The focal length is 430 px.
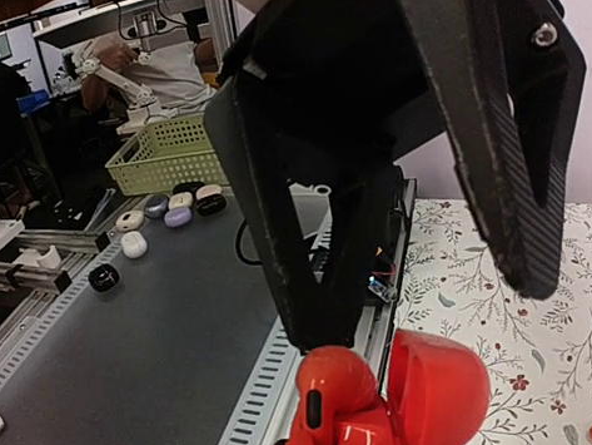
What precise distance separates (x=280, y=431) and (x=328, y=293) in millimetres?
304

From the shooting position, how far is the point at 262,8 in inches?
4.96

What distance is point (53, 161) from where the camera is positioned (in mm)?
3345

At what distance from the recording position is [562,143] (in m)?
0.078

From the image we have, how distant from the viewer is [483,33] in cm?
6.2

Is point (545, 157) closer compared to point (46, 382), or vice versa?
point (545, 157)

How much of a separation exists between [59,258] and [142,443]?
1.528 ft

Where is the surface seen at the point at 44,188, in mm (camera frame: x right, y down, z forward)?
(-2064, -285, 3084)

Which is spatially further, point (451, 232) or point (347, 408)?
point (451, 232)

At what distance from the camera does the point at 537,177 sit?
71 millimetres

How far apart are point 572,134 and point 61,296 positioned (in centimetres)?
69.2

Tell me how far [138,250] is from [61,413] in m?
0.300

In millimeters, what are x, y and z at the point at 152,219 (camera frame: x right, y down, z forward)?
(-267, -6, 762)

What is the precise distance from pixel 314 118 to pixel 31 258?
789 millimetres

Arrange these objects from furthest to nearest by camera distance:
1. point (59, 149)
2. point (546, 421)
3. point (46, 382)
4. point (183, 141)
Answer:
1. point (59, 149)
2. point (183, 141)
3. point (46, 382)
4. point (546, 421)

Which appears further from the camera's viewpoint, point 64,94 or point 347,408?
point 64,94

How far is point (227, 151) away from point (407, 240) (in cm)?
49.4

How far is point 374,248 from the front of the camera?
0.123 m

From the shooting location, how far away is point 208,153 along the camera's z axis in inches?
30.87

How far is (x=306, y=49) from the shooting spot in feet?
0.372

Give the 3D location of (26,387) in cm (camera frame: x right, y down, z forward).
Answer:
(-34.8, 20.4, 44.3)

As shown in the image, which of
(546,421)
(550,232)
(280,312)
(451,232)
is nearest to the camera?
(550,232)

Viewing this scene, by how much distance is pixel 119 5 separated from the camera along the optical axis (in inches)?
28.17
